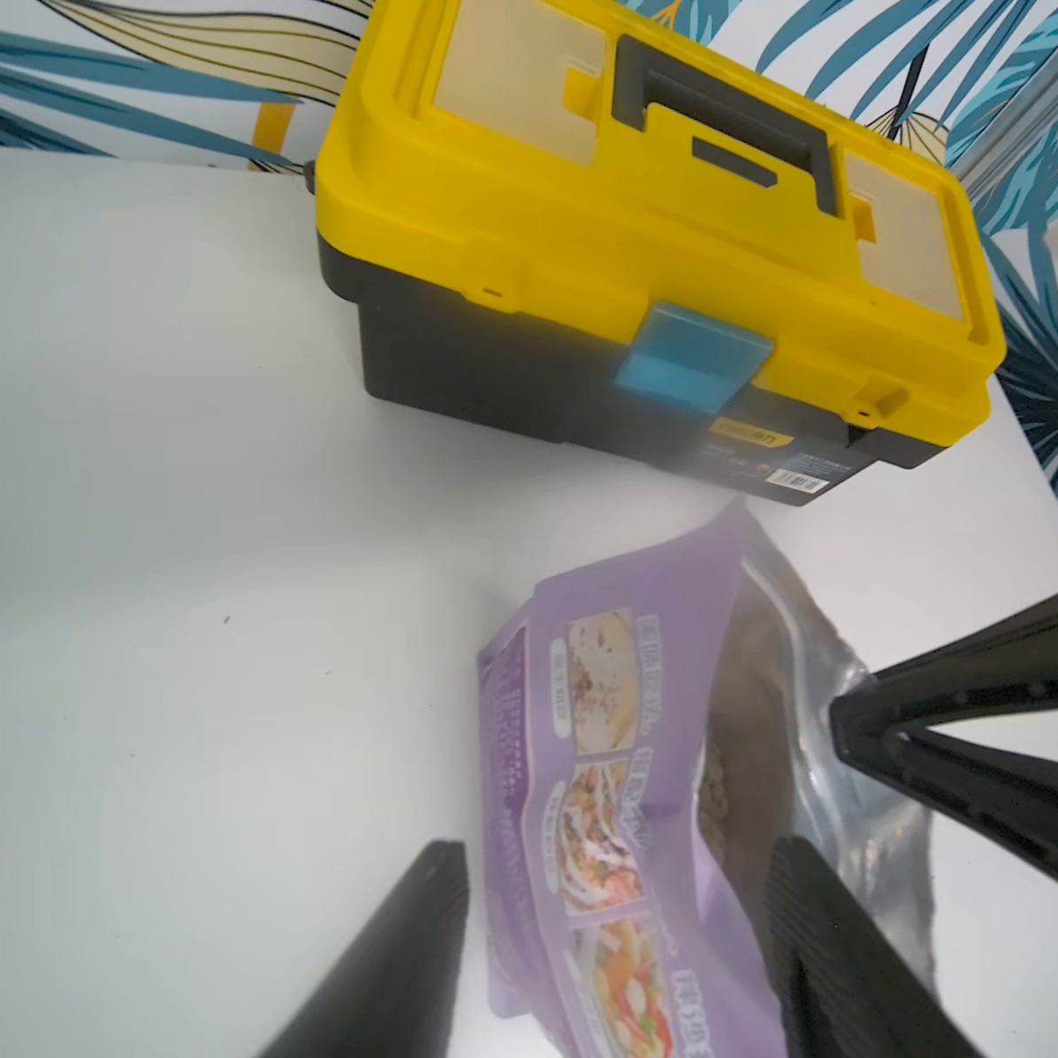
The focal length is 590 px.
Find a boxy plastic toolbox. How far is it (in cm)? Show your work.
Position in the image: (642, 262)
Opposite edges: (320, 154), (1000, 329)
Size in pixels = √((1000 - 320)² + (329 - 154)²) = 702 px
Real size ≈ 34.3 cm
Distance from the camera = focal length · real size / size in pixels = 590 · 34.3 / 702 = 28.8 cm
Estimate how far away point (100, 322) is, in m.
0.333
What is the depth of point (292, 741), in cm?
29.6
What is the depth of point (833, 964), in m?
0.069
